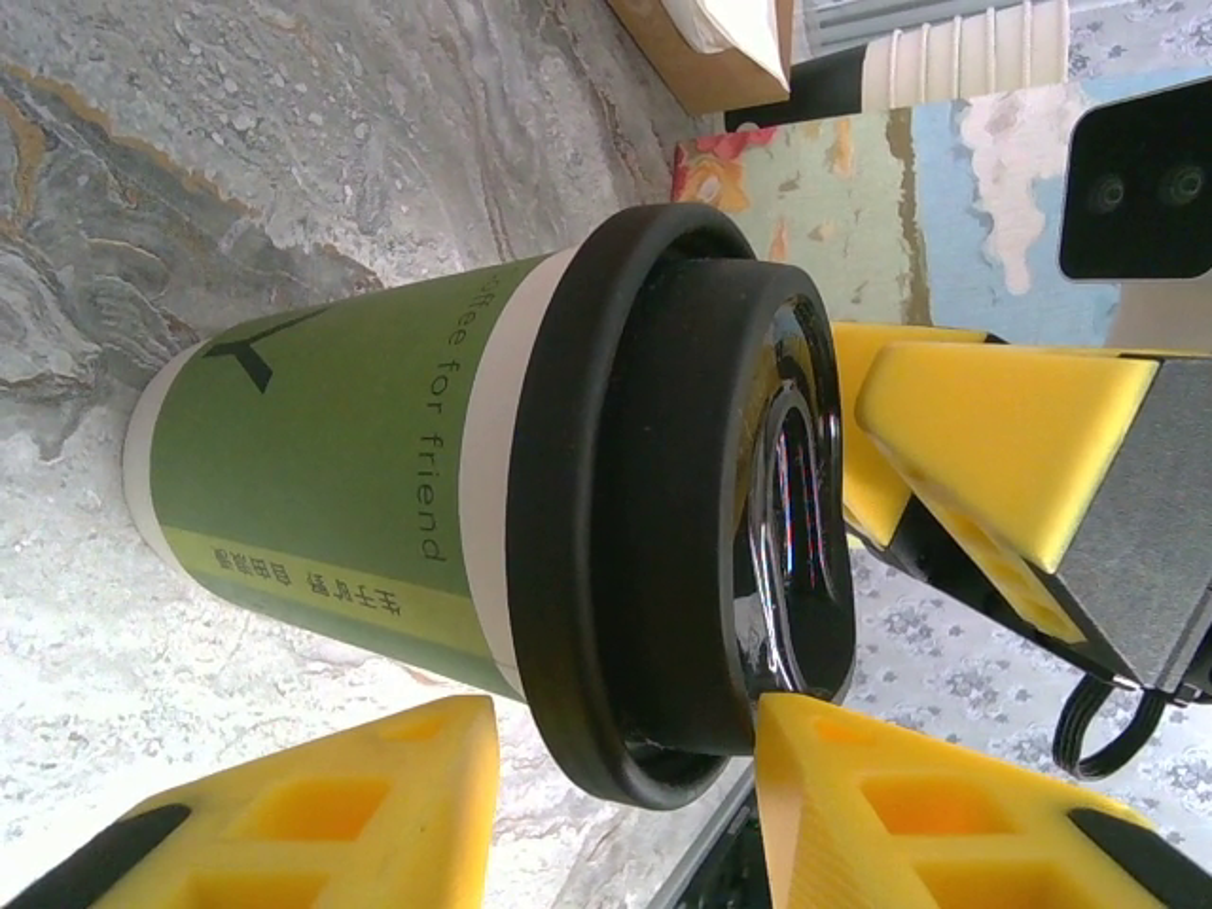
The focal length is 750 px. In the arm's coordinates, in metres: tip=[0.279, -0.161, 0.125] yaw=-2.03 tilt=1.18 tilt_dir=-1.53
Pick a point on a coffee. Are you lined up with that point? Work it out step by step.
Coffee: at (381, 493)
Going straight down, the gripper lands at: (625, 735)
Error right in the picture ≈ -0.003 m
Error up in the picture ≈ 0.030 m
Picture right, in the arm's axes = (cos(yaw), sin(yaw)) = (cos(-2.03), sin(-2.03)) = (-0.443, -0.896)
Picture up, in the arm's axes = (-sin(yaw), cos(yaw)) = (0.896, -0.443)
Move = error right × picture right + error up × picture up = -0.003 × (-0.443, -0.896) + 0.030 × (0.896, -0.443) = (0.028, -0.011) m
Goal = tip + move = (0.279, -0.161) + (0.028, -0.011) = (0.307, -0.172) m
Distance to move = √(0.028² + (-0.011)²) = 0.030 m
Lined up (within 0.02 m)? 0.030 ≥ 0.02, so no
